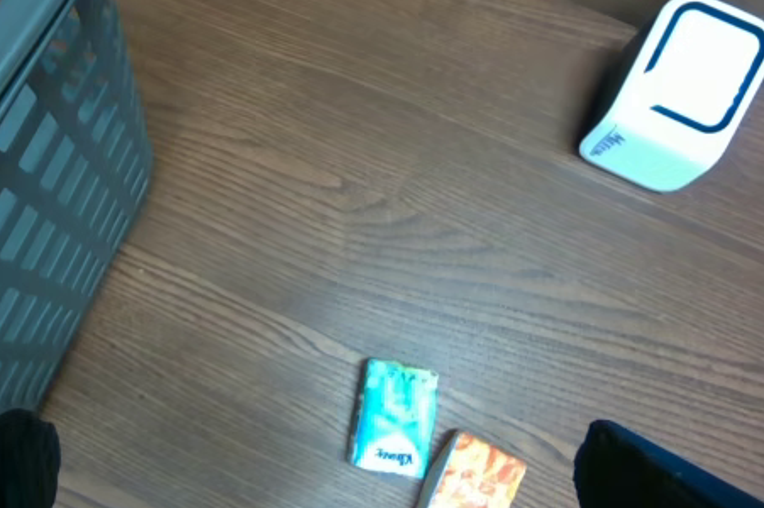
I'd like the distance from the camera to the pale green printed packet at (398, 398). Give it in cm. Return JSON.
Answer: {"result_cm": 38.7}
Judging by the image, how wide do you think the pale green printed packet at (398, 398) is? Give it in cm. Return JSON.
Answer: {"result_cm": 5.3}
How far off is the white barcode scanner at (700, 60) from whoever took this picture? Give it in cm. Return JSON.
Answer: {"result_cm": 40.8}
